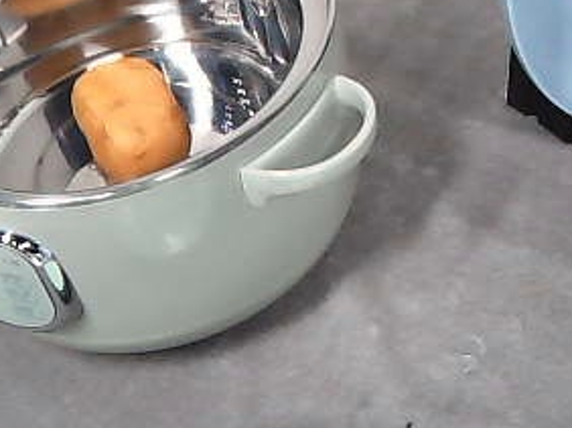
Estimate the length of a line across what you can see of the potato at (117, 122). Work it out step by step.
Actual span ~ 5.3 cm
Opposite edges: (85, 136), (174, 98)
Span in the image = sqrt((174 - 85)**2 + (136 - 98)**2) = 97 px
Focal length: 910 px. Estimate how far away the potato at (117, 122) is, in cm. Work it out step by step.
Depth = focal length * actual span / span in the image = 910 * 5.3 / 97 = 49.7 cm
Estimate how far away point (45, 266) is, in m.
0.418
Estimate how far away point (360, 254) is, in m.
0.511
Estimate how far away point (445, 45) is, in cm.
60.5
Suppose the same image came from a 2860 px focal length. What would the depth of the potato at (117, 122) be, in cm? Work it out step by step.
Depth = focal length * actual span / span in the image = 2860 * 5.3 / 97 = 156.3 cm
